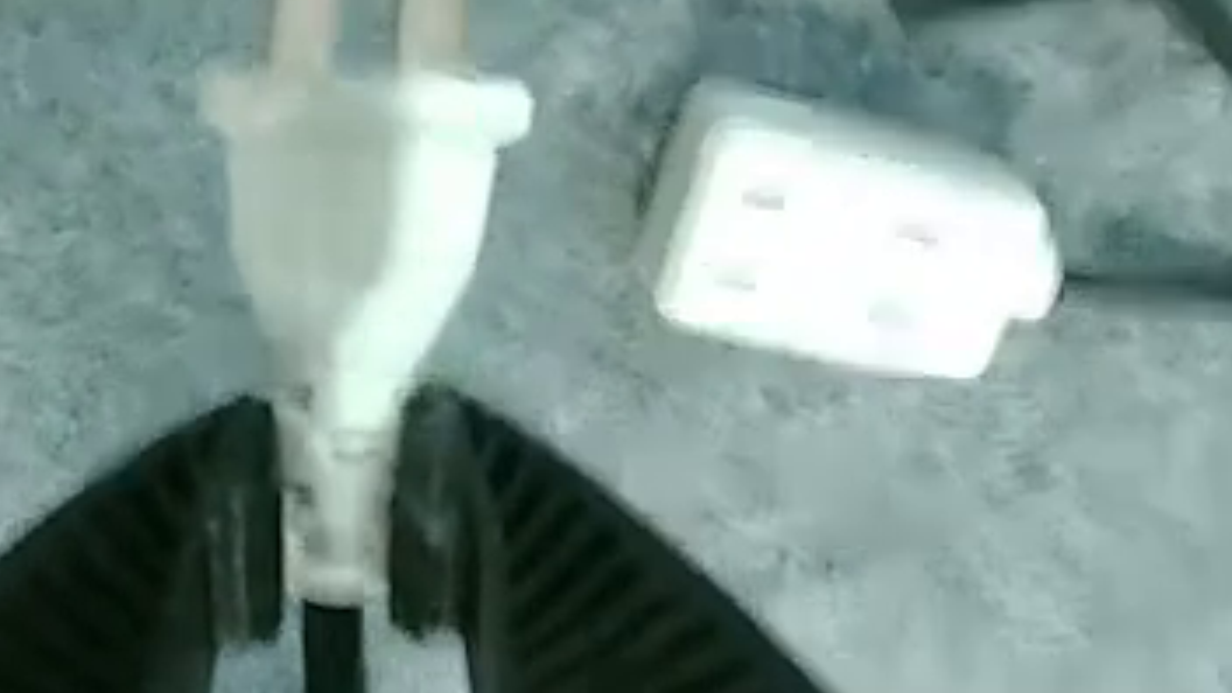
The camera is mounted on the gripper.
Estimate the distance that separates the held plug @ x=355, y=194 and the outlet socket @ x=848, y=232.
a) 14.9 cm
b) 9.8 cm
b
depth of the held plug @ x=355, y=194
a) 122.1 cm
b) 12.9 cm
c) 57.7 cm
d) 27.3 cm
b
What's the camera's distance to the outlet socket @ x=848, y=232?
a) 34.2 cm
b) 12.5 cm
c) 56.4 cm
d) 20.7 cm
d
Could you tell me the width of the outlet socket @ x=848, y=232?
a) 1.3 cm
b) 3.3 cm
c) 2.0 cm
b
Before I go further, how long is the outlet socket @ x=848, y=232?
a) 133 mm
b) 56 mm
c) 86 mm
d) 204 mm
b
